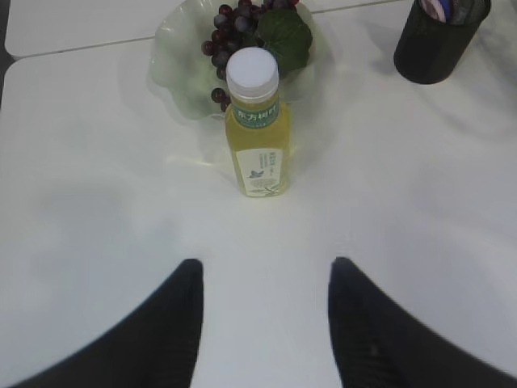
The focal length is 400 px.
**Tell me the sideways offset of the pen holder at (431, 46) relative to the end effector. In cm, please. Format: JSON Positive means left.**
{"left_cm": -19.9}

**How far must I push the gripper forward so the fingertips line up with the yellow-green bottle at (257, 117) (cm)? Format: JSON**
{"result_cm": 22.5}

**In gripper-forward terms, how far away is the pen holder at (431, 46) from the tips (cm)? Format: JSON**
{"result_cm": 39.7}

